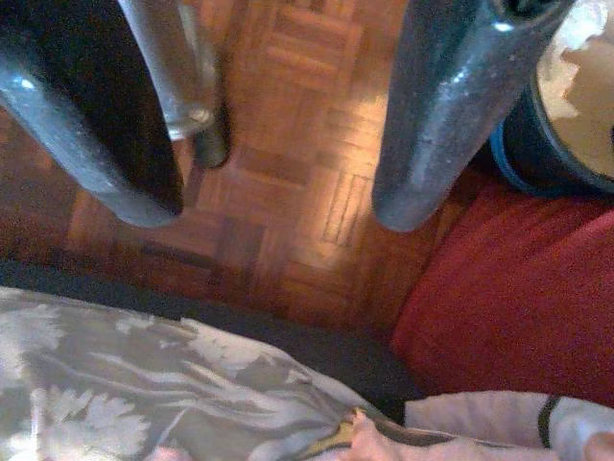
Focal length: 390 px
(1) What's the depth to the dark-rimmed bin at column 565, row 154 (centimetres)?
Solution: 40.9 centimetres.
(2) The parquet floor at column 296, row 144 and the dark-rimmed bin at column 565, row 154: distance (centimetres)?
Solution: 39.2 centimetres.
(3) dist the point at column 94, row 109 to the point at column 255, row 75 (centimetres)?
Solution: 63.0 centimetres.
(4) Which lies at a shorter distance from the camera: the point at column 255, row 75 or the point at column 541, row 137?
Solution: The point at column 541, row 137.
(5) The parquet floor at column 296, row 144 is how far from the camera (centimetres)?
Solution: 66.2 centimetres.
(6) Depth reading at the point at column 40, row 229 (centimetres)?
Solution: 64.5 centimetres.
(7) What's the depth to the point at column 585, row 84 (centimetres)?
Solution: 51.5 centimetres.
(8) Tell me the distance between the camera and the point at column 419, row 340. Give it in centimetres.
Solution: 61.6 centimetres.
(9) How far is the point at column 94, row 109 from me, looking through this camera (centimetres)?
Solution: 6.3 centimetres.
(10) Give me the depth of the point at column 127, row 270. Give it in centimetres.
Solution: 65.8 centimetres.
